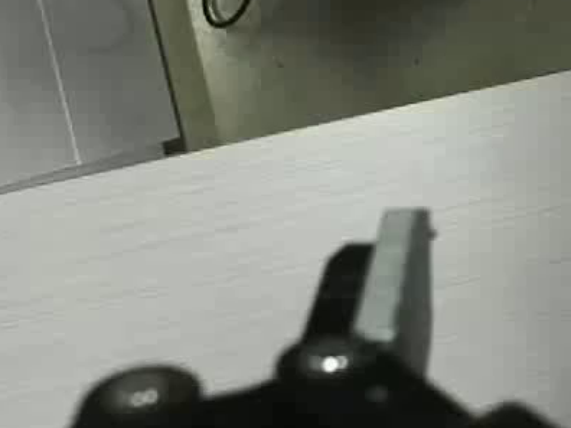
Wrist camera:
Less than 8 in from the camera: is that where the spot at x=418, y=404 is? yes
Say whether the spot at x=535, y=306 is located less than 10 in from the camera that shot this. no
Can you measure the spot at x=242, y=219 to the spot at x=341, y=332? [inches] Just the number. 22.1
